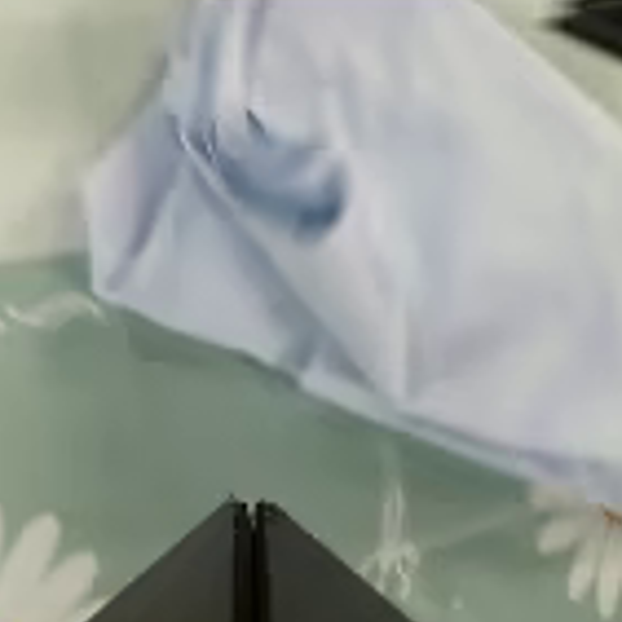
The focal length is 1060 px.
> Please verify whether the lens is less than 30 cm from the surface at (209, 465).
no
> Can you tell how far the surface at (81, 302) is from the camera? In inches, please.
14.5 in
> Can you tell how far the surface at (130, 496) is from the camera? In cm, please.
37.0 cm
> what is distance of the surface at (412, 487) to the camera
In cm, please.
43.5 cm
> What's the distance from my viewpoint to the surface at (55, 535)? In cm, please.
35.4 cm
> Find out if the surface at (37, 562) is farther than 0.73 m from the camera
no
